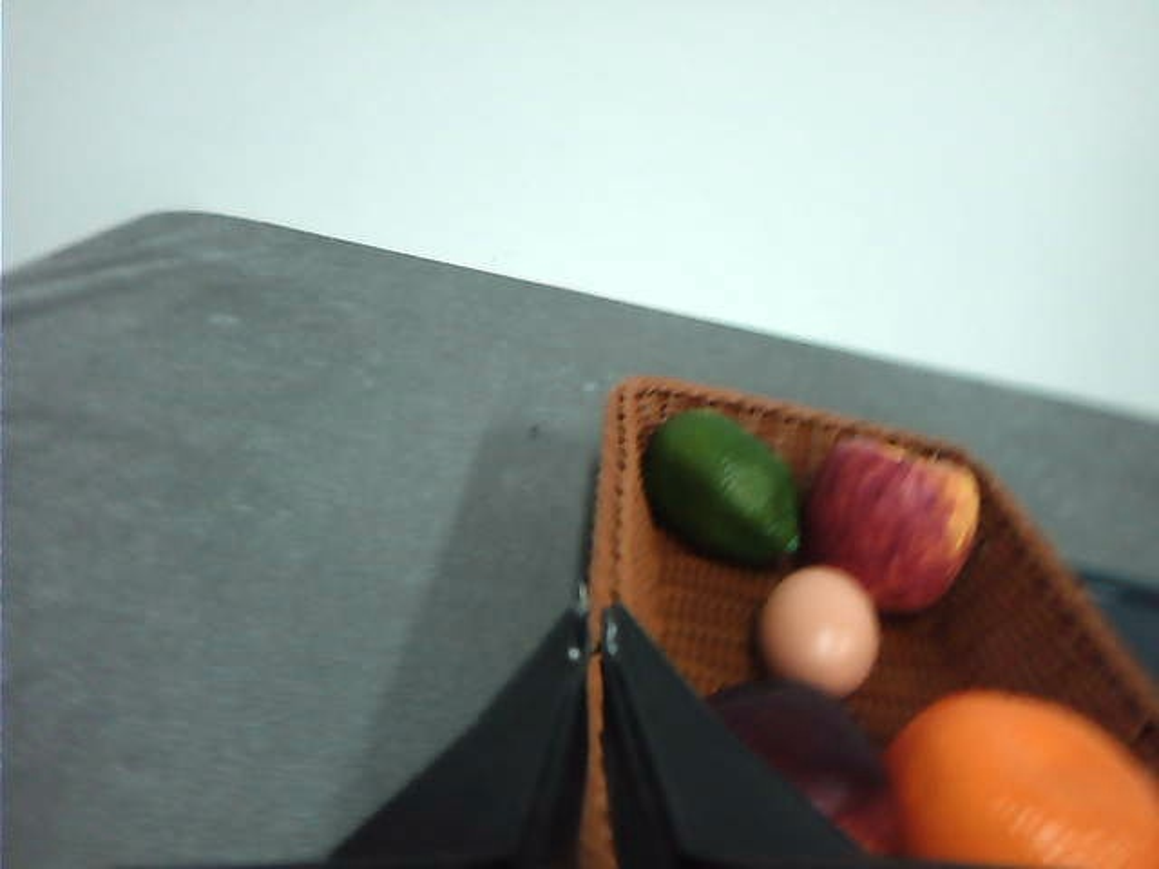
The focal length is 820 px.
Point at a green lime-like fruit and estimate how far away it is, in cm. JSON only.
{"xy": [718, 487], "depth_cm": 36.3}
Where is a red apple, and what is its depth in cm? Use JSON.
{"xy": [891, 515], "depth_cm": 34.3}
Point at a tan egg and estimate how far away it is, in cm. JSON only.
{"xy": [819, 616], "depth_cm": 30.2}
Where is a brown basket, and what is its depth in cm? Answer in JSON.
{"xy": [1016, 625], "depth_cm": 33.7}
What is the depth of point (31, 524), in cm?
32.5
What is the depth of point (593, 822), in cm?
18.9
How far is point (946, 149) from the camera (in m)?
0.66
